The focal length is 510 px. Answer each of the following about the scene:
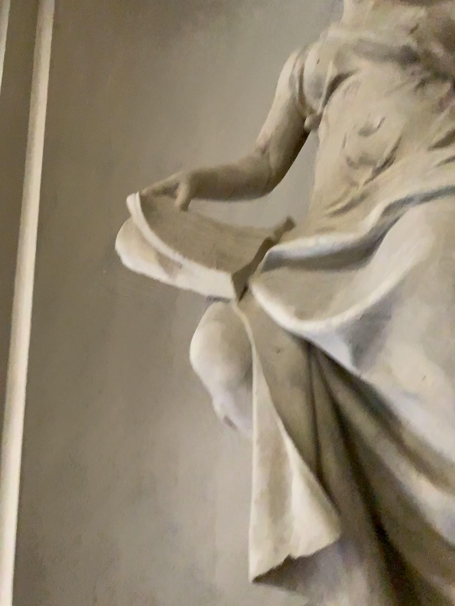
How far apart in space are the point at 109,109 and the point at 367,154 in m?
1.81

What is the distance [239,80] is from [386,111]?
5.13 feet

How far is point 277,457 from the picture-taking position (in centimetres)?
122

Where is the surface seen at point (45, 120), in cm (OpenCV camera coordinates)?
(-97, -96, 268)

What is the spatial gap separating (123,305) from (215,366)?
140 centimetres

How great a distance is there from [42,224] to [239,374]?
1.63 m

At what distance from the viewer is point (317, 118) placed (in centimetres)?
209

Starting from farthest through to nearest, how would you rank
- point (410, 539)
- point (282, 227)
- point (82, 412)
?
point (82, 412), point (282, 227), point (410, 539)

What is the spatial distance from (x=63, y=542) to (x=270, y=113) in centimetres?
210

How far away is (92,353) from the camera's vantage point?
99.3 inches

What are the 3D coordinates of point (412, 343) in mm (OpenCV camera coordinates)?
(362, 83, 998)

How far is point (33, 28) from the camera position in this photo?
2932 millimetres

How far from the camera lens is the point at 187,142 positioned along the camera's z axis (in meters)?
2.98

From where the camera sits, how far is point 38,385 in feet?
7.63

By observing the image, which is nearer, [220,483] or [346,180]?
[346,180]

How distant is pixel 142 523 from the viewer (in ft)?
7.84

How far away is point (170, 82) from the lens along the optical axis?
3100mm

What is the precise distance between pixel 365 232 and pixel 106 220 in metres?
1.88

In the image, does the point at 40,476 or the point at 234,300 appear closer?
the point at 234,300

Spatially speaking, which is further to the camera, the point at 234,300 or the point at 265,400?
the point at 234,300

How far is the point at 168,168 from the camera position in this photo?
2926mm

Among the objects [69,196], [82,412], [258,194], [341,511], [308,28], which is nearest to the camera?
[341,511]

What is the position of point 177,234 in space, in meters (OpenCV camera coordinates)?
(-0.16, -0.21, 1.56)
